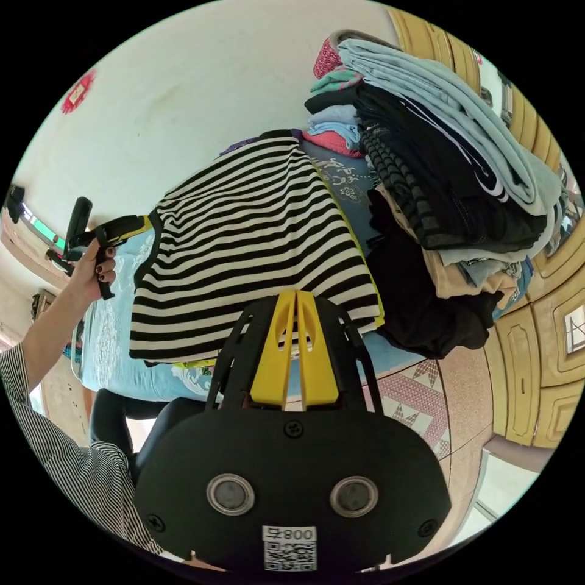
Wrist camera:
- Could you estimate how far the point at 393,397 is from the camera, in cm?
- Close to 82.4 cm.
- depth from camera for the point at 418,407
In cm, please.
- I'd estimate 76.0 cm.
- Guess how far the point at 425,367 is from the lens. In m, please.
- Depth: 0.820 m.
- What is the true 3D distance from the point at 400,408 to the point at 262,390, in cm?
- The distance is about 117.2 cm.
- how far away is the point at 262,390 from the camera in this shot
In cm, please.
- 6.2 cm.
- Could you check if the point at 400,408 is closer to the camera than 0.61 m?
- nope
